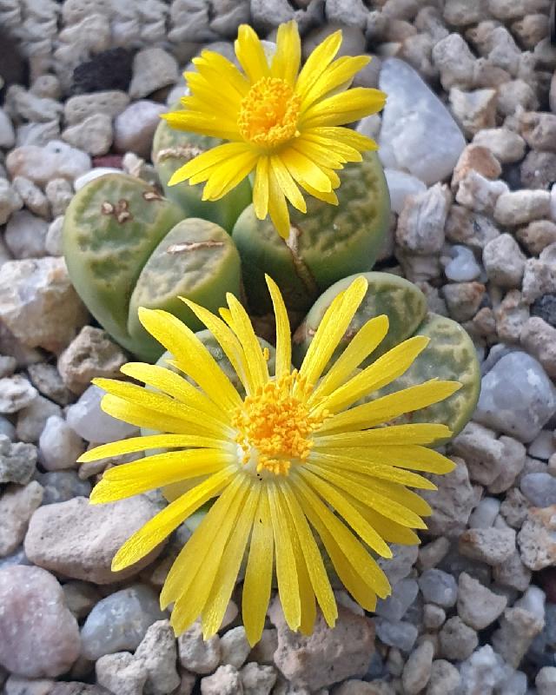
Prompt: Can you tell how far the small pebble at x=120, y=621 is from the camera (mm)?
Response: 122

Prompt: Can you tell how far the yellow petal at x=259, y=572 is from the camera (mm)?
Response: 110

Prompt: Can you tell how far the lithops plant at x=143, y=259 is from the camera (mm)?
Response: 132

Prompt: Can you tell how far the pink-tinged stone at x=88, y=537 is from the camera (mm)?
Response: 125

Prompt: Can you tell how far the white pebble at x=59, y=445 is from the camera (mm)?
Response: 134

Prompt: Can you tell how far the yellow flower at x=273, y=462 is from the camera (mm)?
Response: 111

Prompt: i need the depth for the surface at x=539, y=459
Use mm.
Response: 139

